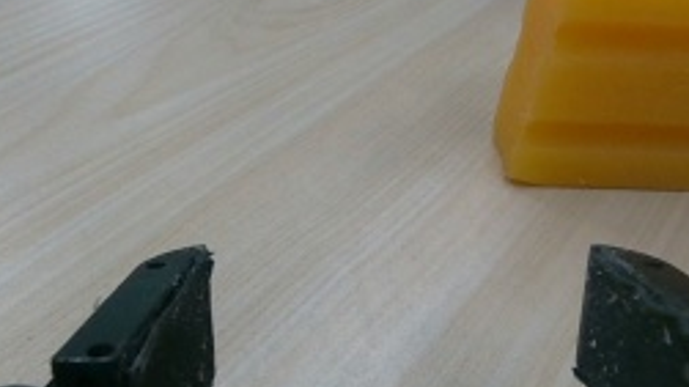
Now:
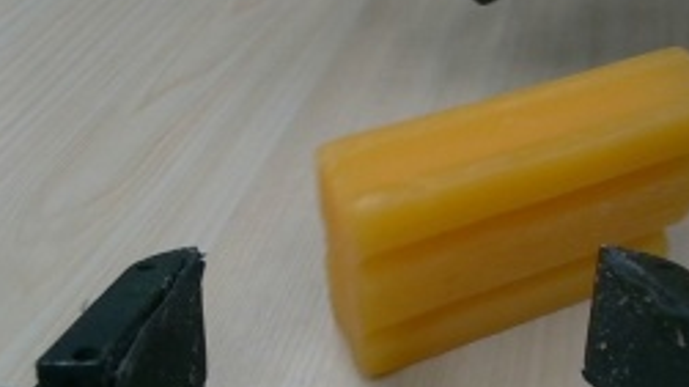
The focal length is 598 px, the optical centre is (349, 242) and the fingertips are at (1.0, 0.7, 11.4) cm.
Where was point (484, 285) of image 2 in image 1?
[653, 115]
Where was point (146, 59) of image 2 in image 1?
out of view
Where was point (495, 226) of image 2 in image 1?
out of view
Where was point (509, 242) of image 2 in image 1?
out of view
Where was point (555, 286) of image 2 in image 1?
out of view
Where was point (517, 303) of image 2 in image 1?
[672, 160]
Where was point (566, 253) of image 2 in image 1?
out of view
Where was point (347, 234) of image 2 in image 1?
out of view
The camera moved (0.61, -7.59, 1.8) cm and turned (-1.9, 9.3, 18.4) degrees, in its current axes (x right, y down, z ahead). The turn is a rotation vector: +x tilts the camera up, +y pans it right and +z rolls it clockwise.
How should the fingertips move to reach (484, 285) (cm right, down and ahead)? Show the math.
In image 1: (653, 115)
Lens distortion: small
Without the rotation = (653, 115) rotated by (1.9, -9.3, -18.4) degrees = (489, 32)
Parallax in y = 32 - 285 = -253 px
Pixels from centre = 32 - 242 = -210 px
Depth = (focal length * move down - pixels from centre * move ahead) / parallax = (598 * (-7.59) - (-210) * 1.8) / (-253) = (-4538.82 - (-378)) / (-253) = -4160.82 / (-253) = 16.4 cm
Right of the camera = (x - centre x) * depth / focal length = (484 - 349) * 16.4 / 598 = 3.7 cm
Down from the camera = (y - centre y) * depth / focal length = (285 - 242) * 16.4 / 598 = 1.2 cm
Offset = (right, down, depth) - fingertips = (3.7, 1.2, 16.4) - (1.0, 0.7, 11.4) = (2.7, 0.5, 5.0) cm
Is that point where the fingertips would close? no
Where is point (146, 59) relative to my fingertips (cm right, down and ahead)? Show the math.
In image 1: out of view, so can't triangulate
Depth ≈ 29.7 cm
Right of the camera = (x - centre x) * depth / focal length = (146 - 349) * 29.7 / 598 = -10.1 cm
Down from the camera = (y - centre y) * depth / focal length = (59 - 242) * 29.7 / 598 = -9.1 cm
Offset = (right, down, depth) - fingertips = (-10.1, -9.1, 29.7) - (1.0, 0.7, 11.4) = (-11.1, -9.8, 18.3) cm
Is that point where the fingertips would close? no
